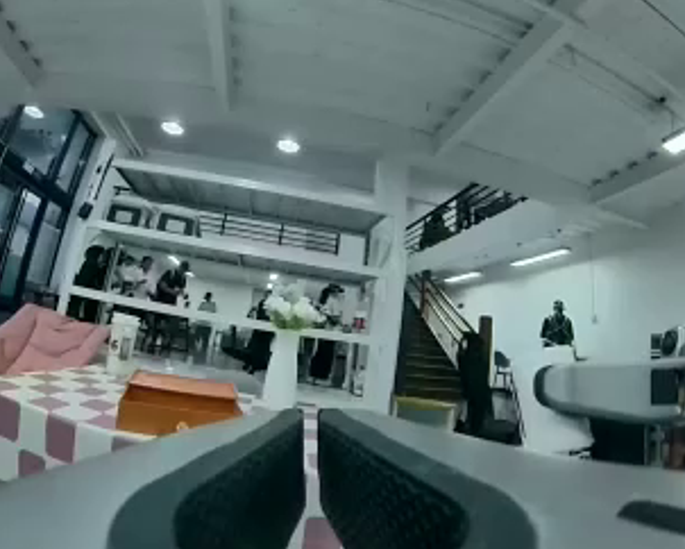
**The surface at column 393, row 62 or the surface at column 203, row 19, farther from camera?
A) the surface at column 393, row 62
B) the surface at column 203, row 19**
A)

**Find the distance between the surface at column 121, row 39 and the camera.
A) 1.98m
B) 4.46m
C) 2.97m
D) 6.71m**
A)

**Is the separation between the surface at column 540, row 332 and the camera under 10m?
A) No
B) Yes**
B)

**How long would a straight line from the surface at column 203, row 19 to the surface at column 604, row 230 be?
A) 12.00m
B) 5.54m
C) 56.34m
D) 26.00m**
B)

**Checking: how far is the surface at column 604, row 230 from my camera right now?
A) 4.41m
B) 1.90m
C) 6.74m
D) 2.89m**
A)

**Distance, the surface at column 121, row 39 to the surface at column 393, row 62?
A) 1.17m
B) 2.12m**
B)

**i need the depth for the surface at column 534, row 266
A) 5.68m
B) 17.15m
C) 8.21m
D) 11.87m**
A)

